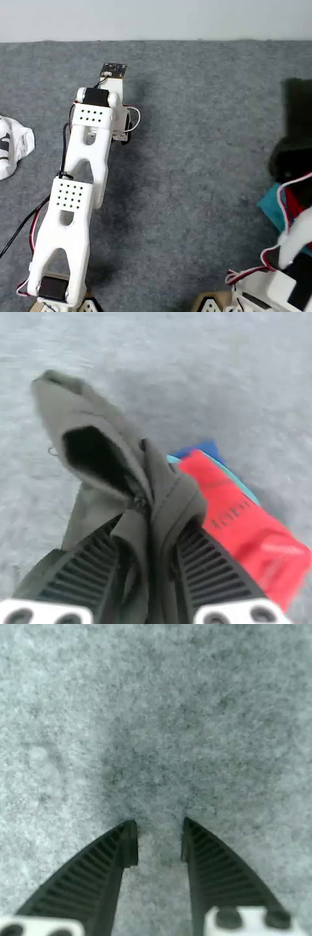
depth of the spot at (x=74, y=565)
A rough figure will do. Say it as you would aloud.
Nine centimetres
Give me the depth of the red shirt at (x=245, y=520). A rough figure will do. Say it as you would aloud.
Twenty-eight centimetres
Is the spot at (x=209, y=439) at less than 28 centimetres from the camera? Return a boolean.
False
depth check: the spot at (x=34, y=408) beyond the spot at (x=293, y=360)? Return a boolean.
False
In this picture, how far from the camera is the spot at (x=274, y=507)? A rough figure will do. Say it as you would aloud.
Thirty-six centimetres
How far away from the viewer does the spot at (x=237, y=354) sit? A rough figure will do. Say it as you would aloud.
Forty-one centimetres
How far is the spot at (x=34, y=408) located from the red shirt at (x=245, y=520)? A rough figure will do. Say it as you would aloud.
Twenty-seven centimetres
Let me know the depth of the spot at (x=0, y=330). A rough figure will do. Say it as you would aloud.
Thirty-eight centimetres
